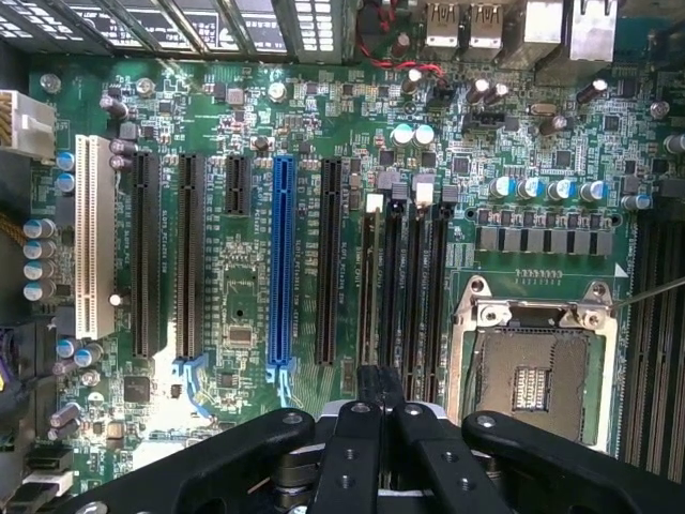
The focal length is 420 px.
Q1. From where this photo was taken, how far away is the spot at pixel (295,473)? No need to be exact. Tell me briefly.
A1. About 10 cm from the camera.

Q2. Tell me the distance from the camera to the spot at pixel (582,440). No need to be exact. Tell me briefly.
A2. I'd say 19 cm.

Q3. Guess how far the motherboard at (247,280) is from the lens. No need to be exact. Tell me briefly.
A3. It's 19 cm away.

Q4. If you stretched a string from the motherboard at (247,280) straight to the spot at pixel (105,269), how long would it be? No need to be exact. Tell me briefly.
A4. It's about 6 cm.

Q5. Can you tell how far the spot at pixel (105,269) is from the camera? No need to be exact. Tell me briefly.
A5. About 18 cm from the camera.

